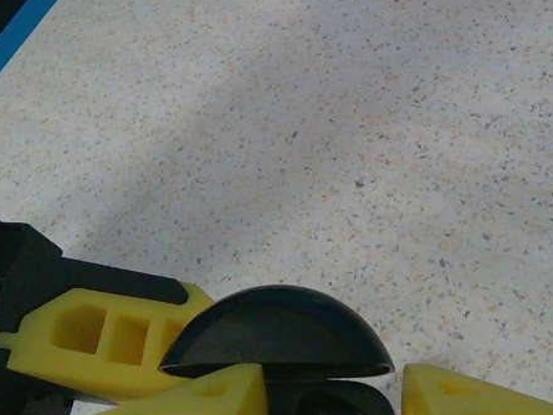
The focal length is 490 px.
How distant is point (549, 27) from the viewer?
28.0 cm

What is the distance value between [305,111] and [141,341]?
0.814ft

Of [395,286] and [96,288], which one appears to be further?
[395,286]

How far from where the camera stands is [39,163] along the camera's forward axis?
450mm

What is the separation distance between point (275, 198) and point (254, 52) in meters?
0.137

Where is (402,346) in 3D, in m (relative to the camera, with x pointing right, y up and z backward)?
(0.064, -0.070, -0.242)

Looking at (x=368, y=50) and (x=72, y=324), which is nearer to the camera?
(x=72, y=324)

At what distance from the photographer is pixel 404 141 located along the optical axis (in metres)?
0.292

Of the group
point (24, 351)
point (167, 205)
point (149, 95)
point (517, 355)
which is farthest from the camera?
point (149, 95)

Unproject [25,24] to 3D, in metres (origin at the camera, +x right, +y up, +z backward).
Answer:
(-0.300, 0.220, -0.611)

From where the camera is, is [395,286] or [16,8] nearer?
[395,286]

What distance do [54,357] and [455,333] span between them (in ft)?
0.613

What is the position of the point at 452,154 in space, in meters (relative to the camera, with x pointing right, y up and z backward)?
(0.102, 0.031, -0.274)

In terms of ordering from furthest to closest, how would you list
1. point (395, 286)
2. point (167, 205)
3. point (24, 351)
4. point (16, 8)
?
point (16, 8)
point (167, 205)
point (395, 286)
point (24, 351)

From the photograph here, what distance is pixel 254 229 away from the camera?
0.315 meters

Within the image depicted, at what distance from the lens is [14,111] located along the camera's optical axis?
0.509 metres

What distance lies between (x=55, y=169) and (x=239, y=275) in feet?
0.737

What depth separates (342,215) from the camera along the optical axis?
290 mm

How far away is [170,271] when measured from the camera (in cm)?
33.0

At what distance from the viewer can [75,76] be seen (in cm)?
48.7

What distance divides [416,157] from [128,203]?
217mm

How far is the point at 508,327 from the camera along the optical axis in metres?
0.222

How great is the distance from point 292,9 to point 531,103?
0.682 ft
